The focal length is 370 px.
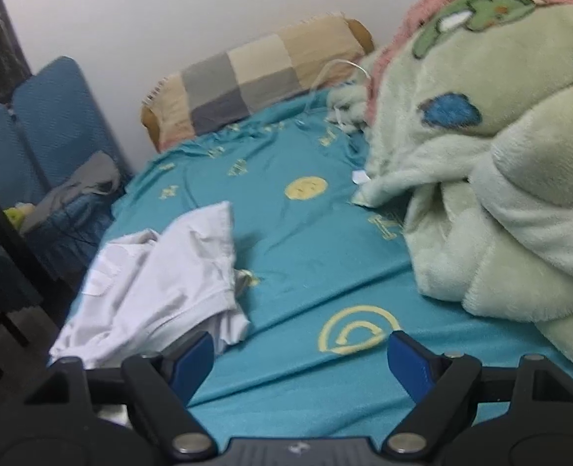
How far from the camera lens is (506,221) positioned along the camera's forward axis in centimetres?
22.1

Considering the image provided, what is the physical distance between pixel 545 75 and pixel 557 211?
141 millimetres

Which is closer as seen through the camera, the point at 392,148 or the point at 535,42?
the point at 535,42

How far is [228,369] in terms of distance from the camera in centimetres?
32.7

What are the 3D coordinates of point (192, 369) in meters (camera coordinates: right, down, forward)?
(-0.028, 0.040, 0.102)

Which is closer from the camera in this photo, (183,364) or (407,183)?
(183,364)

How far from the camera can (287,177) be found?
0.655 metres

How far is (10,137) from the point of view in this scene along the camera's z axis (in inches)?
47.60

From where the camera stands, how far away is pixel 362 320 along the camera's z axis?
0.338 meters

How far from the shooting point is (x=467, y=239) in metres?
0.271

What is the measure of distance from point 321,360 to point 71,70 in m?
1.511

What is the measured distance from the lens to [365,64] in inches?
30.30

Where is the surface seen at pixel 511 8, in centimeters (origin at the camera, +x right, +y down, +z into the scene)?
(25.2, -26.2, 30.1)

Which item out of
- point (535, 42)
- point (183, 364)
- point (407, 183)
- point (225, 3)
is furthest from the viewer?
point (225, 3)

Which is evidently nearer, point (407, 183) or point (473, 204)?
point (473, 204)

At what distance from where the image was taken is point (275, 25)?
120.6 centimetres

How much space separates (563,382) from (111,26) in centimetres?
158.4

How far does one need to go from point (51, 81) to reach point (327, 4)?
115.1 cm

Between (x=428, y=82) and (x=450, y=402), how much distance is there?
0.365 m

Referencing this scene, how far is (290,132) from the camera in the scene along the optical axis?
0.845 metres

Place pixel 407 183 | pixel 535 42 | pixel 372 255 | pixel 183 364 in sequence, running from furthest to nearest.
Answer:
1. pixel 372 255
2. pixel 407 183
3. pixel 535 42
4. pixel 183 364

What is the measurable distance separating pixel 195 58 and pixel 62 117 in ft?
2.017

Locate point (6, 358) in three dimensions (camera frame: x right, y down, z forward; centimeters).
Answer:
(-137.8, 58.4, 131.9)
